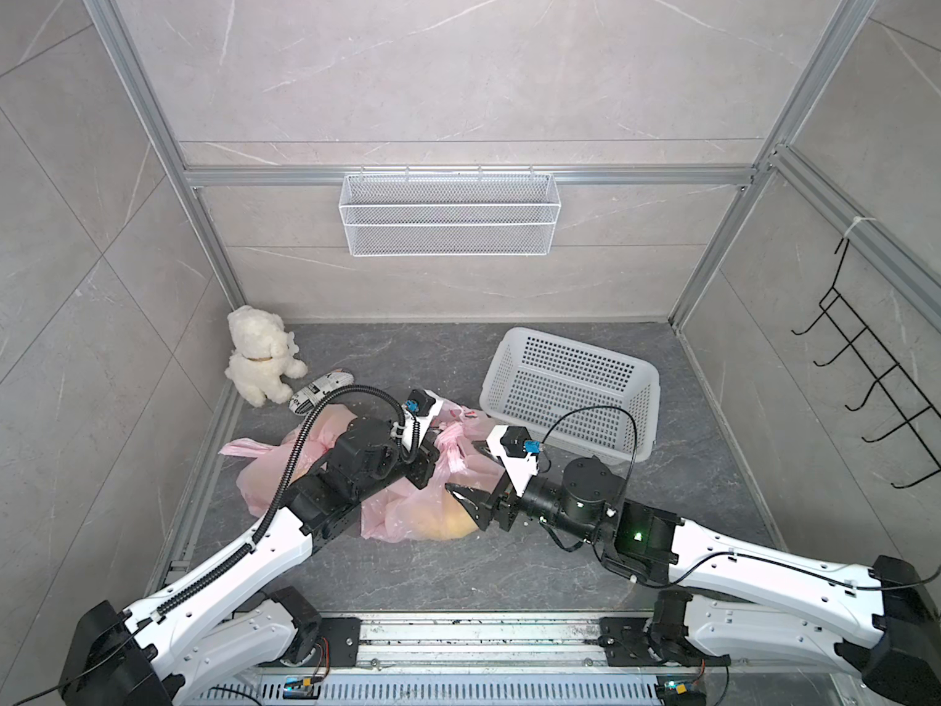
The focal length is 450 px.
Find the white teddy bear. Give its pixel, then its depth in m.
(261, 364), 0.997 m
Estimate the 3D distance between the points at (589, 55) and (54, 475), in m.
1.09
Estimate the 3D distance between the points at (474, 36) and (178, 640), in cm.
92.5
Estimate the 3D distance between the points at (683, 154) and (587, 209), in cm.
20.8
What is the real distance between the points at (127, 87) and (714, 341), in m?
1.36
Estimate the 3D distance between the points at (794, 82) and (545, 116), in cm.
44.9
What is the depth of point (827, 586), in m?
0.44
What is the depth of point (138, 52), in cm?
78.2
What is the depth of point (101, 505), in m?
0.75
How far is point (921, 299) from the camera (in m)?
0.61
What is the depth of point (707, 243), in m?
1.08
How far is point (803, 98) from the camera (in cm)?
82.0
